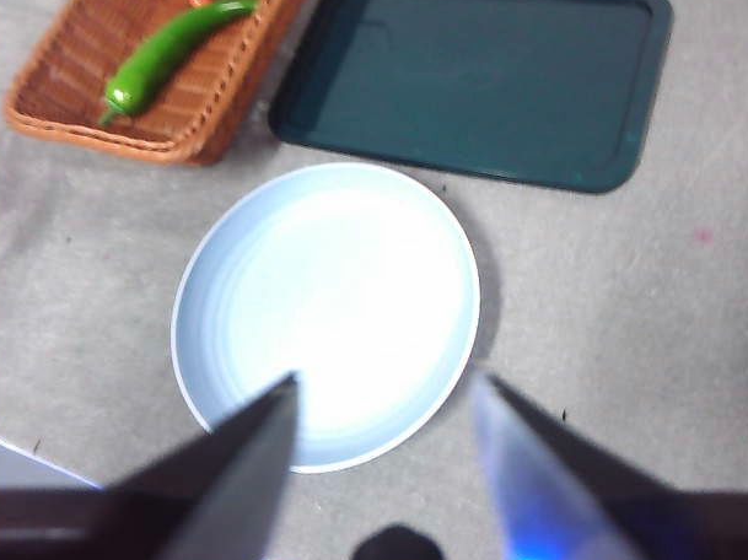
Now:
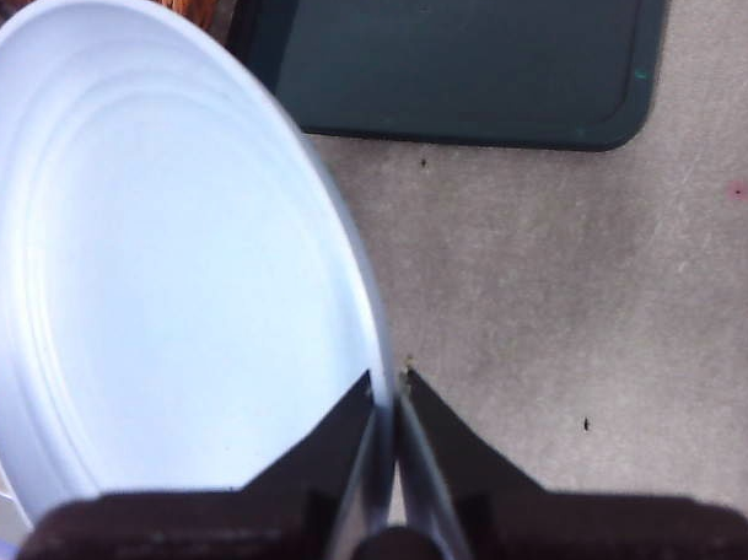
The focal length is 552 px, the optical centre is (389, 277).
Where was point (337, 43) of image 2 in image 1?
[381, 86]
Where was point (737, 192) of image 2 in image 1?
[702, 237]
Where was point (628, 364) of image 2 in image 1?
[604, 367]
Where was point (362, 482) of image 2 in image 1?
on the gripper
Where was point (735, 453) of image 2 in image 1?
[689, 449]
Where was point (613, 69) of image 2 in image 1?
[609, 131]
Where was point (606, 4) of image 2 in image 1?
[607, 82]
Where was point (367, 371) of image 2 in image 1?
moved
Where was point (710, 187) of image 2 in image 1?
[681, 231]
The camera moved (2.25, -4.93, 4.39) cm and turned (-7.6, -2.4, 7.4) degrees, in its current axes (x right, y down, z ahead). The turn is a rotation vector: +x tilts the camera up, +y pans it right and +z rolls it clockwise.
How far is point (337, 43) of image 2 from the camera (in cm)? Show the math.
In image 1: (381, 86)
Lens distortion: small
Without the rotation = (381, 86) rotated by (7.6, 2.4, -7.4) degrees = (373, 1)
Parallax in y = 1 − 43 = -42 px
Pixels from centre = 1 − 277 = -276 px
Depth = (focal length × move down − pixels from centre × move ahead) ÷ parallax = (552 × (-4.93) − (-276) × 4.39) ÷ (-42) = (-2721.36 − (-1211.64)) ÷ (-42) = -1509.72 ÷ (-42) = 35.9 cm
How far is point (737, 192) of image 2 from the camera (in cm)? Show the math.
In image 1: (702, 237)
Lens distortion: small
Without the rotation = (702, 237) rotated by (7.6, 2.4, -7.4) degrees = (728, 116)
Parallax in y = 116 − 192 = -76 px
Pixels from centre = 116 − 277 = -161 px
Depth = (focal length × move down − pixels from centre × move ahead) ÷ parallax = (552 × (-4.93) − (-161) × 4.39) ÷ (-76) = (-2721.36 − (-706.79)) ÷ (-76) = -2014.57 ÷ (-76) = 26.5 cm
